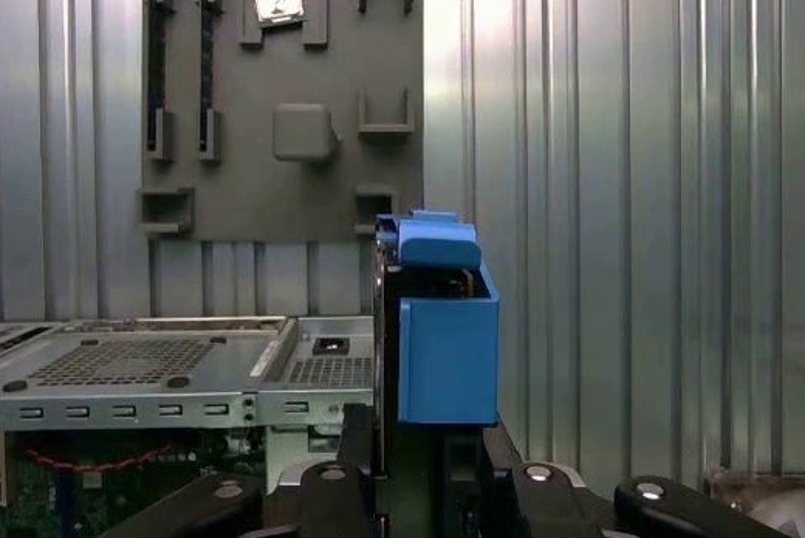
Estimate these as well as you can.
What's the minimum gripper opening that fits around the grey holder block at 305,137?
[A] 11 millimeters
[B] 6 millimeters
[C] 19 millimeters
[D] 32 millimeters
[D]

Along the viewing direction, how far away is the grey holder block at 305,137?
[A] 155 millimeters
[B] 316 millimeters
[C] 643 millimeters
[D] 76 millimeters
[B]

